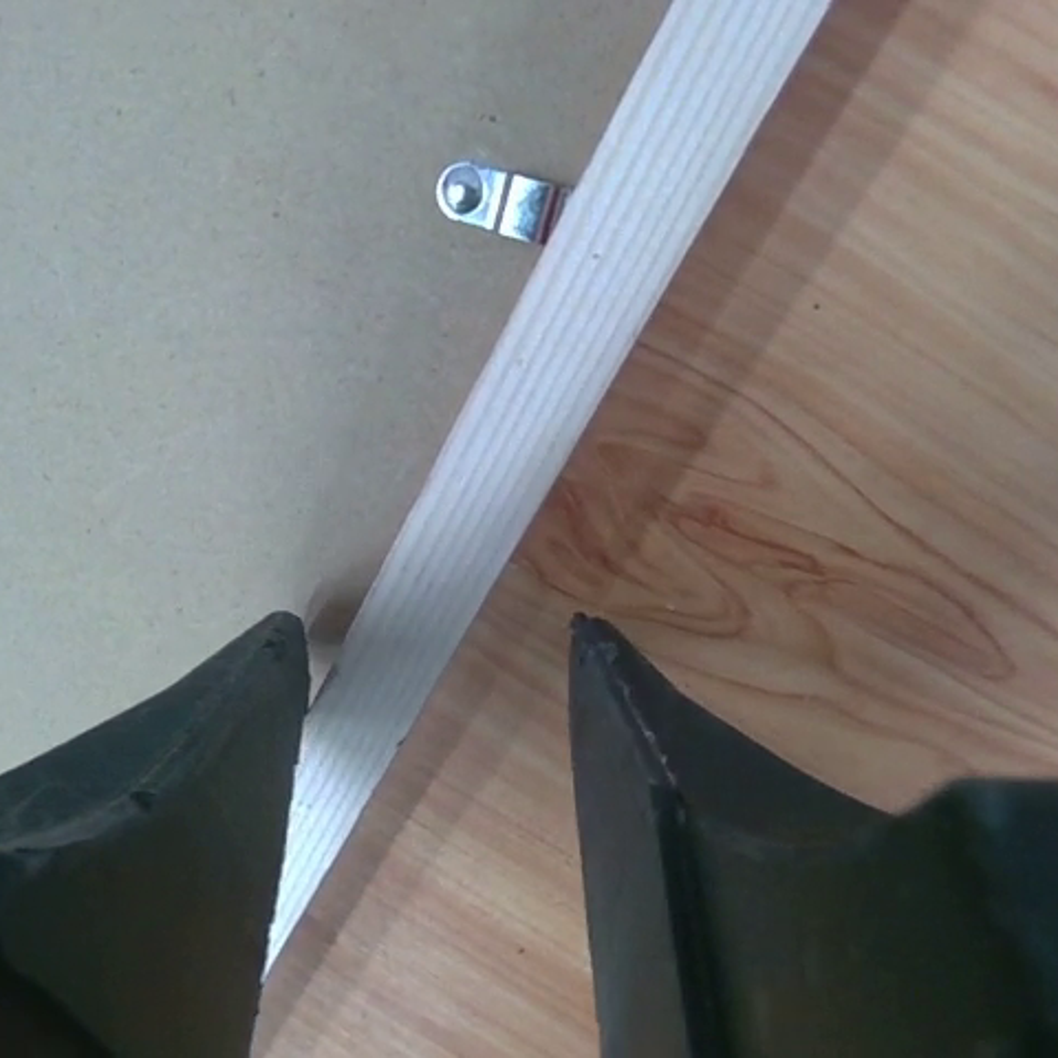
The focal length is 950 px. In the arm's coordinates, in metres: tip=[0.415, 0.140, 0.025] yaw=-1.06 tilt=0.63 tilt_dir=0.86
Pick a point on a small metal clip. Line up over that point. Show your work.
Small metal clip: at (497, 199)
Spot straight below the gripper: (426, 637)
Offset right in the picture: about 0.011 m
Offset up in the picture: about 0.065 m
Picture right, in the arm's axes = (cos(yaw), sin(yaw)) = (cos(-1.06), sin(-1.06)) = (0.489, -0.872)
Picture up, in the arm's axes = (-sin(yaw), cos(yaw)) = (0.872, 0.489)
Move = offset right * picture right + offset up * picture up = 0.011 * (0.489, -0.872) + 0.065 * (0.872, 0.489) = (0.062, 0.022) m
Target = tip + move = (0.415, 0.140) + (0.062, 0.022) = (0.477, 0.162) m
Distance to move = sqrt(0.062^2 + 0.022^2) = 0.066 m
Lined up before moving (within 0.02 m)? 0.066 >= 0.02, so no
